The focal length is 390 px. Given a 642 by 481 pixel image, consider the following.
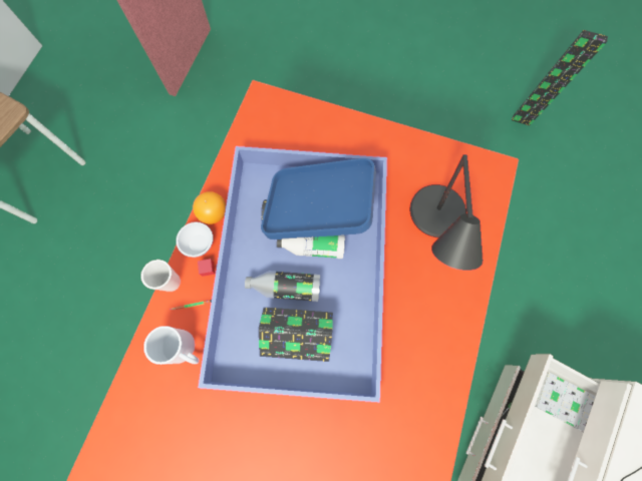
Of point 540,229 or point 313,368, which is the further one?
point 540,229

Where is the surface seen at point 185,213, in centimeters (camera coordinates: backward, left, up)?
(-201.5, 70.2, 13.7)

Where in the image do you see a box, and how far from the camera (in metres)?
[295,334], 0.859 metres

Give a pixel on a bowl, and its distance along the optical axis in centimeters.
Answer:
(195, 239), 102.8 centimeters

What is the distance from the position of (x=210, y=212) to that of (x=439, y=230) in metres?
0.597

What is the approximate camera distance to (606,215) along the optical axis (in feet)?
6.713

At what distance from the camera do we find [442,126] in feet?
7.173

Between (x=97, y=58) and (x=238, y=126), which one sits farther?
(x=97, y=58)

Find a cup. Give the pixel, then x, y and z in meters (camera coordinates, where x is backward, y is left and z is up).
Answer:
(159,276), at (-0.978, 0.404, -0.089)

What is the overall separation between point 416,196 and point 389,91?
1.408 meters

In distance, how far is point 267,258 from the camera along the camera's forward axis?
1.018 metres

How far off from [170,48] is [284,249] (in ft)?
5.198

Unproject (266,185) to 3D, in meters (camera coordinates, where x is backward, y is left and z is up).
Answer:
(-1.077, 0.151, 0.151)

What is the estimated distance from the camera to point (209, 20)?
2.376 metres

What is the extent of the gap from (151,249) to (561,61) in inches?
83.48

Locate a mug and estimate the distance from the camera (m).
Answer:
(169, 345), 0.951 m

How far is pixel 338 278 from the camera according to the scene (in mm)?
1005

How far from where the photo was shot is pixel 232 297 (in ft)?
3.239

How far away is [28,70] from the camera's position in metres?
2.253

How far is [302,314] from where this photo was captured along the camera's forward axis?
89.9 centimetres

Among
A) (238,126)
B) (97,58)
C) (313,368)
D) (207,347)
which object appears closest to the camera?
(207,347)
